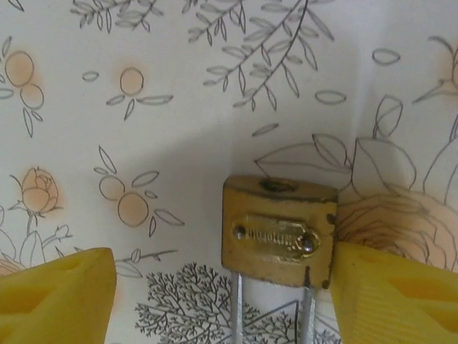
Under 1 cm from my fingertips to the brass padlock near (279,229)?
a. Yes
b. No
b
